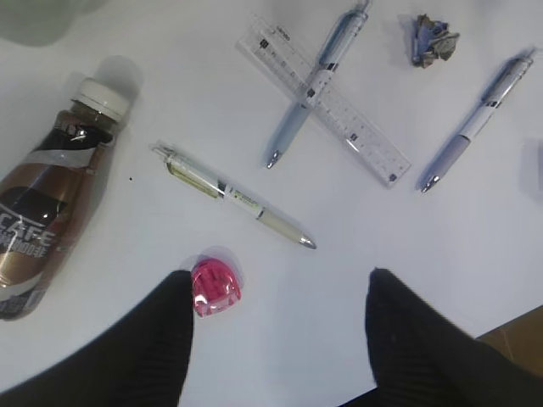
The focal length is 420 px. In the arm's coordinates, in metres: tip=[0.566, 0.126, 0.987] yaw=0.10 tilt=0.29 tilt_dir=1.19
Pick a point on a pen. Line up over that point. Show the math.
Pen: pixel (233, 195)
Going straight down, the gripper lands at: (240, 199)
Error right in the image ~ -0.006 m
Error up in the image ~ 0.004 m
Image right, in the arm's axes = (cos(yaw), sin(yaw)) = (cos(0.10), sin(0.10)) = (0.995, 0.100)
Image up, in the arm's axes = (-sin(yaw), cos(yaw)) = (-0.100, 0.995)
Move = error right * image right + error up * image up = -0.006 * (0.995, 0.100) + 0.004 * (-0.100, 0.995) = (-0.006, 0.003) m
Target = tip + move = (0.566, 0.126) + (-0.006, 0.003) = (0.560, 0.129) m
Distance to move = sqrt((-0.006)**2 + 0.003**2) = 0.007 m
Lined up before the move (within 0.02 m)? 0.007 < 0.02, so yes
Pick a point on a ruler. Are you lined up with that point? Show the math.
Ruler: pixel (327, 102)
Going straight down, the gripper lands at: (240, 199)
Error right in the image ~ 0.067 m
Error up in the image ~ 0.076 m
Image right, in the arm's axes = (cos(yaw), sin(yaw)) = (cos(0.10), sin(0.10)) = (0.995, 0.100)
Image up, in the arm's axes = (-sin(yaw), cos(yaw)) = (-0.100, 0.995)
Move = error right * image right + error up * image up = 0.067 * (0.995, 0.100) + 0.076 * (-0.100, 0.995) = (0.059, 0.082) m
Target = tip + move = (0.566, 0.126) + (0.059, 0.082) = (0.625, 0.208) m
Distance to move = sqrt(0.059**2 + 0.082**2) = 0.101 m
Lined up (within 0.02 m)? 0.101 >= 0.02, so no
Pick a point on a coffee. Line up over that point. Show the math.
Coffee: pixel (51, 220)
Going straight down, the gripper lands at: (240, 199)
Error right in the image ~ -0.122 m
Error up in the image ~ -0.006 m
Image right, in the arm's axes = (cos(yaw), sin(yaw)) = (cos(0.10), sin(0.10)) = (0.995, 0.100)
Image up, in the arm's axes = (-sin(yaw), cos(yaw)) = (-0.100, 0.995)
Move = error right * image right + error up * image up = -0.122 * (0.995, 0.100) + (-0.006) * (-0.100, 0.995) = (-0.121, -0.018) m
Target = tip + move = (0.566, 0.126) + (-0.121, -0.018) = (0.445, 0.108) m
Distance to move = sqrt((-0.121)**2 + (-0.018)**2) = 0.122 m
Lined up before the move (within 0.02 m)? 0.122 >= 0.02, so no
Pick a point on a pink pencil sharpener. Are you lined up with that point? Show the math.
Pink pencil sharpener: pixel (215, 287)
Going straight down, the gripper lands at: (240, 199)
Error right in the image ~ -0.021 m
Error up in the image ~ -0.066 m
Image right, in the arm's axes = (cos(yaw), sin(yaw)) = (cos(0.10), sin(0.10)) = (0.995, 0.100)
Image up, in the arm's axes = (-sin(yaw), cos(yaw)) = (-0.100, 0.995)
Move = error right * image right + error up * image up = -0.021 * (0.995, 0.100) + (-0.066) * (-0.100, 0.995) = (-0.014, -0.068) m
Target = tip + move = (0.566, 0.126) + (-0.014, -0.068) = (0.552, 0.058) m
Distance to move = sqrt((-0.014)**2 + (-0.068)**2) = 0.069 m
Lined up (within 0.02 m)? 0.069 >= 0.02, so no
